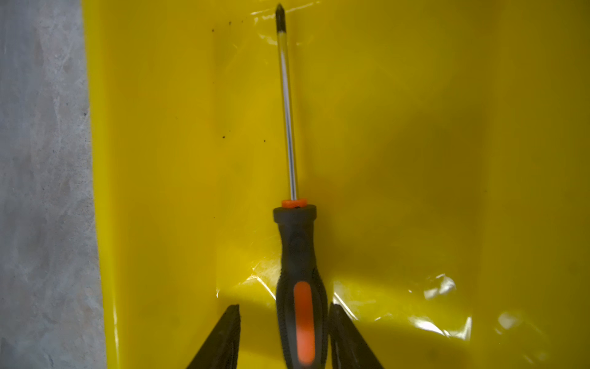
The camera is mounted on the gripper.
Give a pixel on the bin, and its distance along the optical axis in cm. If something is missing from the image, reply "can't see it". column 415, row 144, 11.0 centimetres
